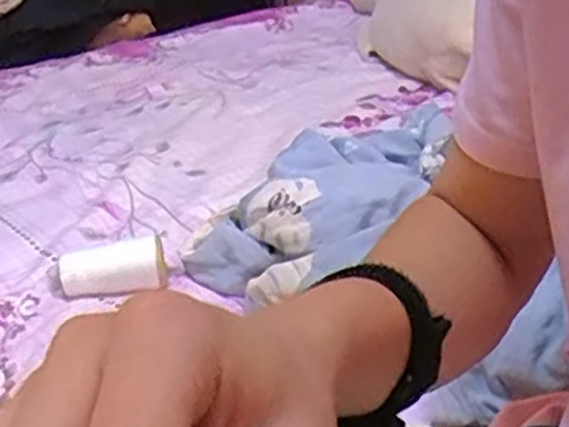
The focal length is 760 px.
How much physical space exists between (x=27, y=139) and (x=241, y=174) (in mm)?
361

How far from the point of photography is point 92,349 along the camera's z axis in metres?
0.18

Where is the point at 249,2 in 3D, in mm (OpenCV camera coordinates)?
(-122, -734, 2627)

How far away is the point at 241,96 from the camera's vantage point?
141.7cm

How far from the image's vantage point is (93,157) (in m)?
1.14

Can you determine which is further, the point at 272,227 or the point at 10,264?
the point at 10,264

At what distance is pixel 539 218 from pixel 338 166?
42.6 cm

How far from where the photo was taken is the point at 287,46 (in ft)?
5.50

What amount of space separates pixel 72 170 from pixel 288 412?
0.97 m

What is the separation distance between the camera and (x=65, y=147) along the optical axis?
1178 mm

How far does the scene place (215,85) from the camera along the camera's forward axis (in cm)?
145.4

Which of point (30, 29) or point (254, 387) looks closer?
point (254, 387)

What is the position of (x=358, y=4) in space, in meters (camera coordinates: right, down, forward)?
(0.184, -0.517, 1.868)

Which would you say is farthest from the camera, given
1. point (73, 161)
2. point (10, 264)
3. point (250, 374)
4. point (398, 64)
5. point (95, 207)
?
point (398, 64)

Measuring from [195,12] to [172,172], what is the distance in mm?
1584

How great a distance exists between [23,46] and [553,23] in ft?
6.56

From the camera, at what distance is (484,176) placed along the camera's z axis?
16.69 inches

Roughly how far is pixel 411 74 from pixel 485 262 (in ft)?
3.54

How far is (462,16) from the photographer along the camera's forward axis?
1.29 meters

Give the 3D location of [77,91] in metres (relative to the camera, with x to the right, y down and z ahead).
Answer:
(-0.381, -0.225, 1.405)

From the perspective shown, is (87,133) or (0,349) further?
(87,133)

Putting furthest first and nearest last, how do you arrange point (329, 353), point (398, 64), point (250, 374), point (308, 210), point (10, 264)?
point (398, 64) > point (10, 264) > point (308, 210) > point (329, 353) > point (250, 374)

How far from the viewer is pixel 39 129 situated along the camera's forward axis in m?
1.23
